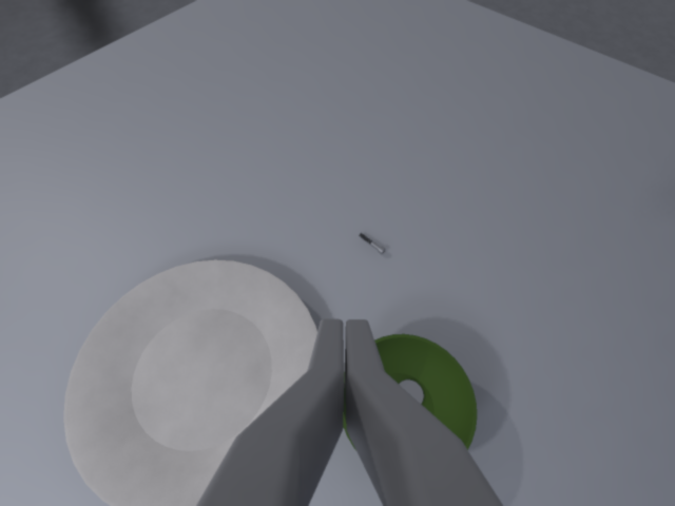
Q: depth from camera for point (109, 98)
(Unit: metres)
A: 0.52 m
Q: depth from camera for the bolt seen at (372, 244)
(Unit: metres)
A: 0.40 m
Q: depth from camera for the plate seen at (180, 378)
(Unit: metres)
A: 0.33 m
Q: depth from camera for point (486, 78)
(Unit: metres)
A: 0.55 m
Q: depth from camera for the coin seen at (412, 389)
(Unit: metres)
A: 0.33 m
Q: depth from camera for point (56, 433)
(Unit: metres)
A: 0.31 m
